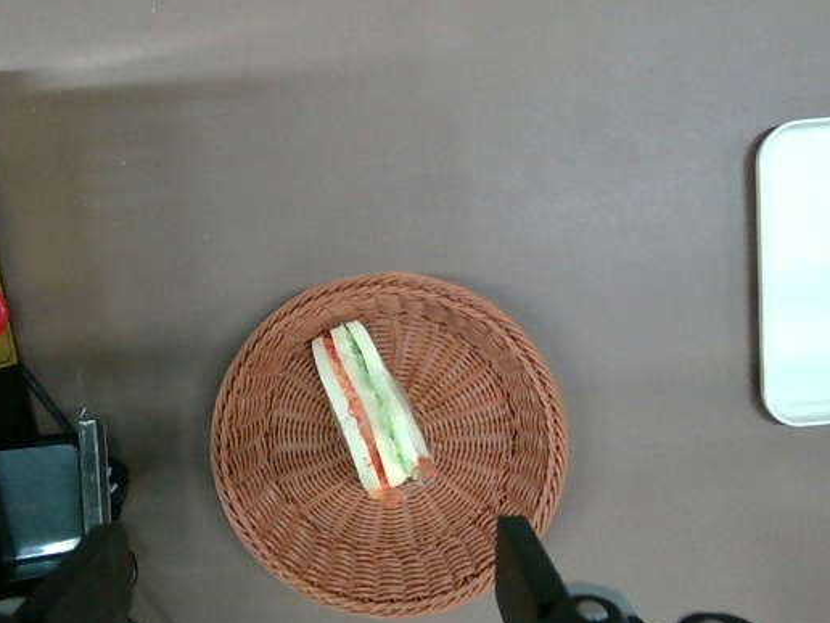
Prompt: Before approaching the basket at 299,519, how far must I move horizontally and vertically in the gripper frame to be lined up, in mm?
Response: left by 76 millimetres and down by 194 millimetres

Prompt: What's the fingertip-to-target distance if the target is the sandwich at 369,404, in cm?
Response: 31.0 centimetres

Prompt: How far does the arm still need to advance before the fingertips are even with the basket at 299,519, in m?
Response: 0.373 metres

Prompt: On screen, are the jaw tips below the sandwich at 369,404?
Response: yes

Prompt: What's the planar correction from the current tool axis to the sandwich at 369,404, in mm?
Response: left by 9 millimetres and down by 65 millimetres

